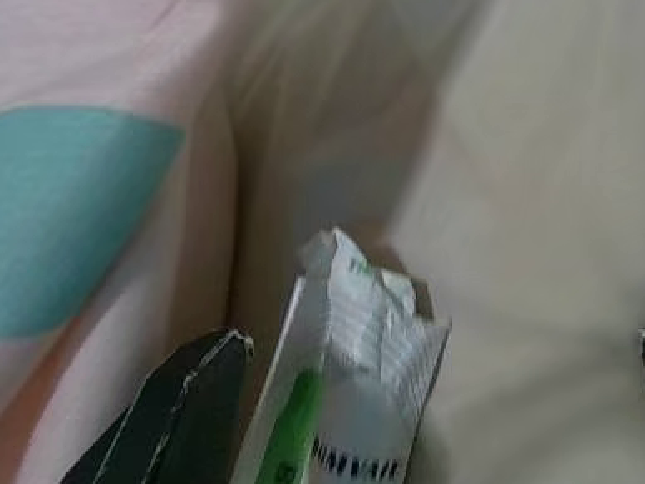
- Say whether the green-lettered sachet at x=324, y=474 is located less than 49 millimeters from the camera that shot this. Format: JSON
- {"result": false}
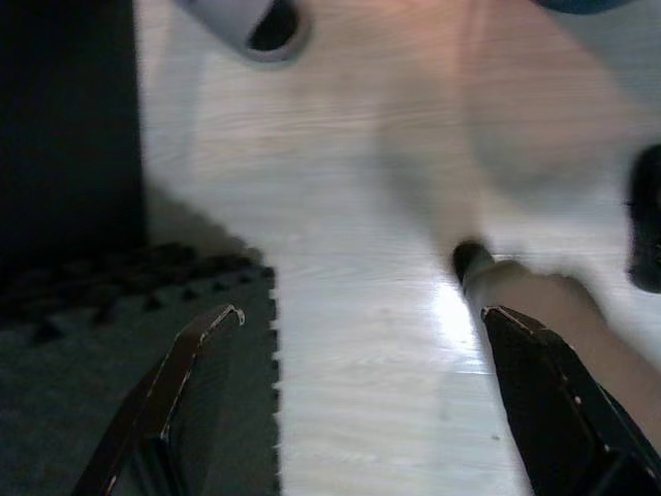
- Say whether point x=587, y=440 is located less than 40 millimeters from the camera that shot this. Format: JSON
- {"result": false}
